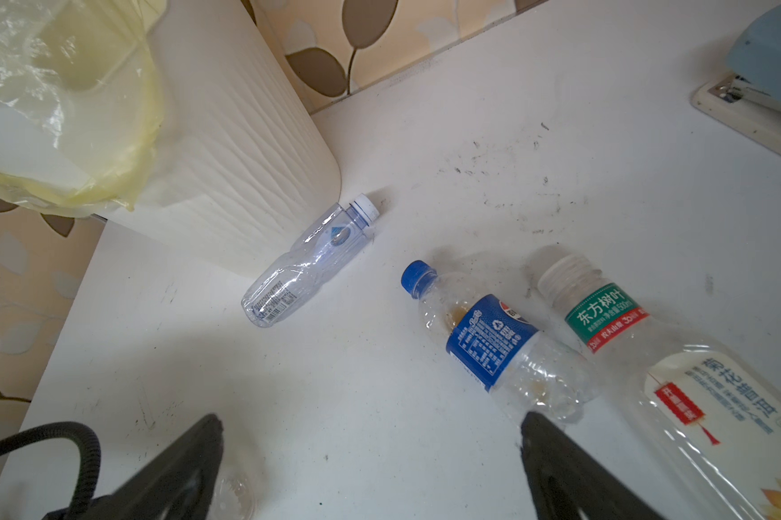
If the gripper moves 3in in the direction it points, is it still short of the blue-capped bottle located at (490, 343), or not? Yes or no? Yes.
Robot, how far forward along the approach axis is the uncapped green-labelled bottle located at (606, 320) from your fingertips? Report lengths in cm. Approx. 9.9cm.
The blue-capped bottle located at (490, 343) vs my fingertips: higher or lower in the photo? In the photo, the blue-capped bottle located at (490, 343) appears higher than the fingertips.
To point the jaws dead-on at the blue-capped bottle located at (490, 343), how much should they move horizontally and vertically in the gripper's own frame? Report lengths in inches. It's 3.3in to the right and 2.1in down in the gripper's frame.
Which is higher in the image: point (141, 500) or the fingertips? The fingertips are higher in the image.
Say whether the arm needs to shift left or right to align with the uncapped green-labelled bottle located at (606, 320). Should be right.
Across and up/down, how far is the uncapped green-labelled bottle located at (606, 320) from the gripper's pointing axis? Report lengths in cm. It's 15.4cm to the right and 3.2cm down.
